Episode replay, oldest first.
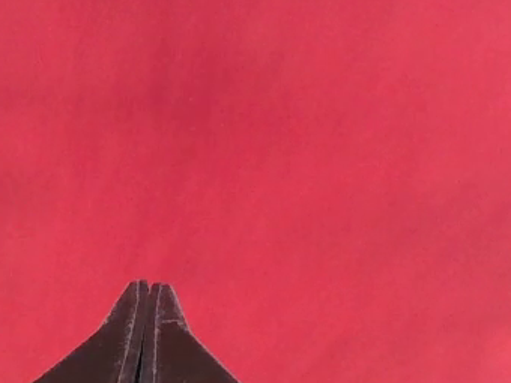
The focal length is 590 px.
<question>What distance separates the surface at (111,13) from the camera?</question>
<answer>roughly 19.0 centimeters</answer>
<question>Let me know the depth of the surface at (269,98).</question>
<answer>roughly 22.0 centimeters</answer>
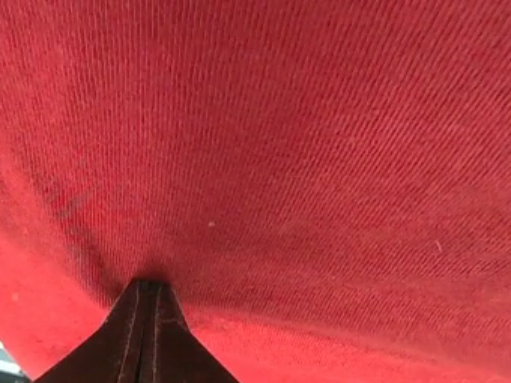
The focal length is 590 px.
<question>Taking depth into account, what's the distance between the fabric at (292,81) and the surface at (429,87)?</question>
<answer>roughly 2.0 centimeters</answer>
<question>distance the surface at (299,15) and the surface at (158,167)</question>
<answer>roughly 4.2 centimeters</answer>
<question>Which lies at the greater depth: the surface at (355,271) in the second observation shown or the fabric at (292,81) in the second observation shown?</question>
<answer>the surface at (355,271) in the second observation shown</answer>
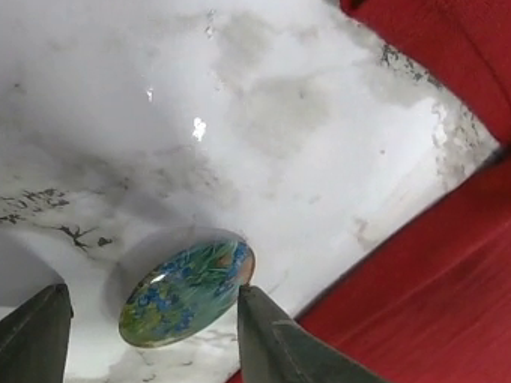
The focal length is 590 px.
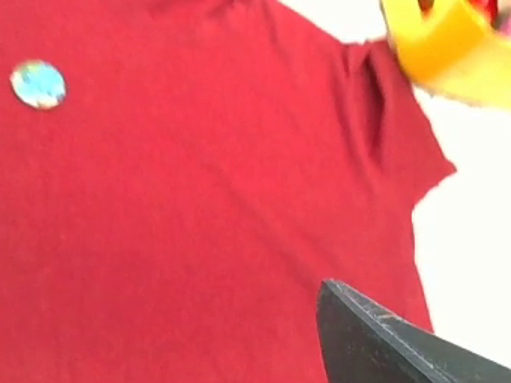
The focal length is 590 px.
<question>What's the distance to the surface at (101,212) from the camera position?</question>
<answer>roughly 46.6 centimeters</answer>
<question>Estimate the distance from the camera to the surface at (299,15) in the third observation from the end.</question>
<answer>roughly 8.2 centimeters</answer>
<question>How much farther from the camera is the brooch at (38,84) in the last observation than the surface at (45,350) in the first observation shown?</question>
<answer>24.7 centimeters</answer>
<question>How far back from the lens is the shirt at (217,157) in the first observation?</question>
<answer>roughly 22.3 centimeters</answer>
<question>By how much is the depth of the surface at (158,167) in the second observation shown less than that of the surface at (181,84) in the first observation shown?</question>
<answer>9.7 centimeters</answer>
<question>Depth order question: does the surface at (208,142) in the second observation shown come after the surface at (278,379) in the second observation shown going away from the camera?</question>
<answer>no</answer>
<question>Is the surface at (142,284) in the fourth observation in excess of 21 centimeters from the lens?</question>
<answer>yes</answer>
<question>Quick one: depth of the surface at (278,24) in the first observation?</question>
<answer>roughly 21.0 centimeters</answer>
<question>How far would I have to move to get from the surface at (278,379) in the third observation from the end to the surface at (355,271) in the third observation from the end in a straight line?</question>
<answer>roughly 7.2 centimeters</answer>
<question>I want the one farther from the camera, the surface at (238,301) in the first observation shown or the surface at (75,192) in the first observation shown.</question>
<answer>the surface at (238,301) in the first observation shown</answer>
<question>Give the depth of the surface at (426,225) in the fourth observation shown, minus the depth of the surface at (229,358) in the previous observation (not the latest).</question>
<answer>44.5 centimeters</answer>
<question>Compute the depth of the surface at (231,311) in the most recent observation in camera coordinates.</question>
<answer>roughly 49.0 centimeters</answer>
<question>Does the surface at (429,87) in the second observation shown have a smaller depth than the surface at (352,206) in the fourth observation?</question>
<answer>yes</answer>
